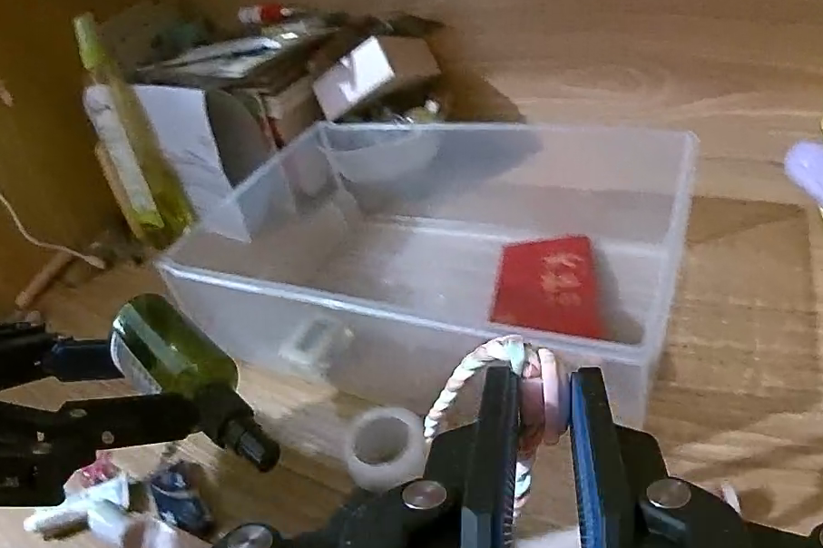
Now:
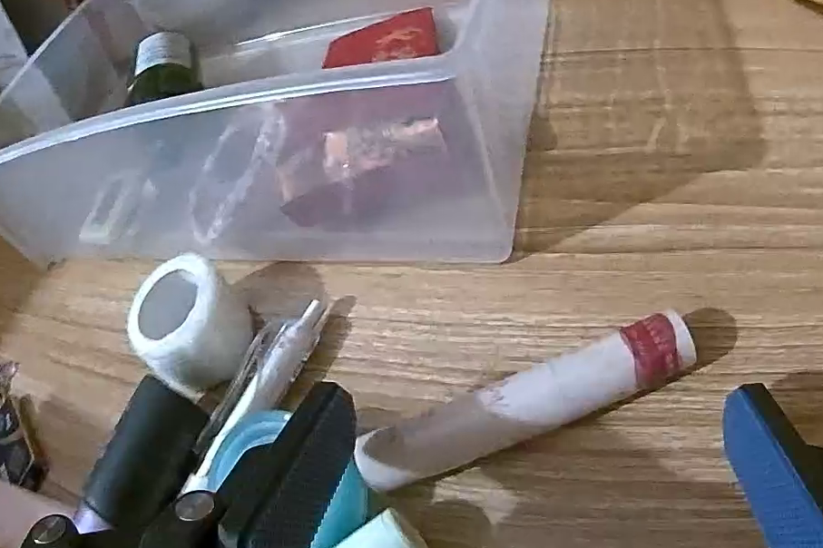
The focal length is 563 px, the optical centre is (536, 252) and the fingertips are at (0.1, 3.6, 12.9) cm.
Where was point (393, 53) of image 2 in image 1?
[559, 280]
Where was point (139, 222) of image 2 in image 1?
[331, 361]
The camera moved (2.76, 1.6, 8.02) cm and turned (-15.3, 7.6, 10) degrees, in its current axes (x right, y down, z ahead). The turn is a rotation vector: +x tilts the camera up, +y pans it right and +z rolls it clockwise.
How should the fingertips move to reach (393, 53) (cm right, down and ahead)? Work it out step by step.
Same point in image 1: (559, 280)
Lens distortion: too large to triangulate
Depth by eye: about 22.3 cm
Right of the camera: about -6.1 cm
Down from the camera: about -8.4 cm
Offset = (right, down, depth) - fingertips = (-6.1, -8.4, 22.3) - (0.1, 3.6, 12.9) = (-6.2, -12.0, 9.4) cm
Is that point where the fingertips would close? no
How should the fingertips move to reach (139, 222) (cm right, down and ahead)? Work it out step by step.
Same point in image 1: (331, 361)
Lens distortion: too large to triangulate
Depth by eye: about 16.5 cm
Right of the camera: about -14.2 cm
Down from the camera: about -1.1 cm
Offset = (right, down, depth) - fingertips = (-14.2, -1.1, 16.5) - (0.1, 3.6, 12.9) = (-14.3, -4.7, 3.6) cm
Is that point where the fingertips would close? no
